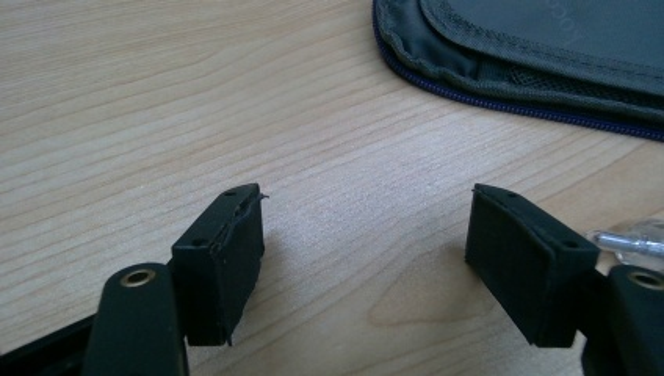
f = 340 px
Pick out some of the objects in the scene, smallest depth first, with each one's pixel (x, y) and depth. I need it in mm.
1. clear plastic object: [642, 245], 103 mm
2. dark gray zippered case: [592, 63], 136 mm

